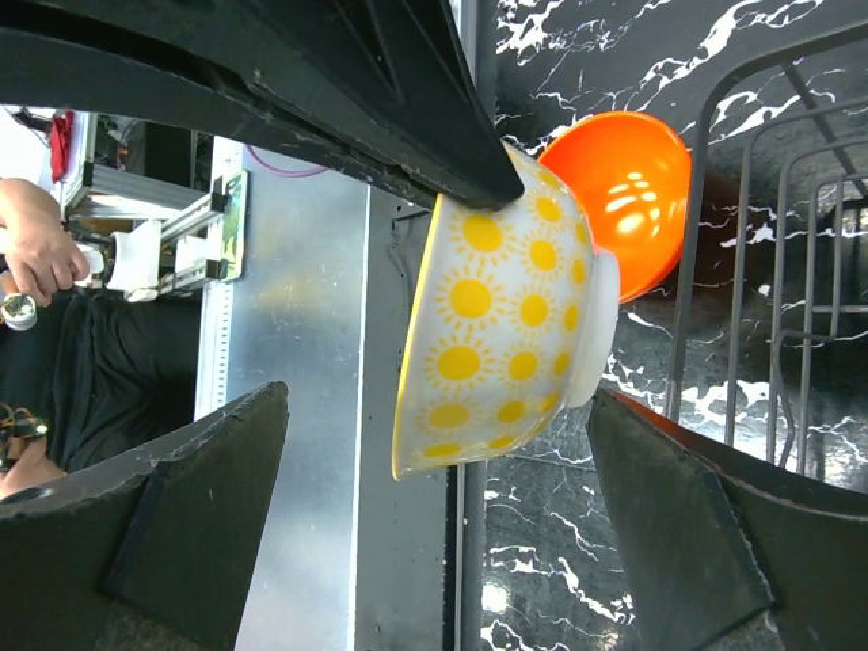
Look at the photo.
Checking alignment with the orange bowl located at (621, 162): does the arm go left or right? right
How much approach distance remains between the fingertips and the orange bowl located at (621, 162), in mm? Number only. 199
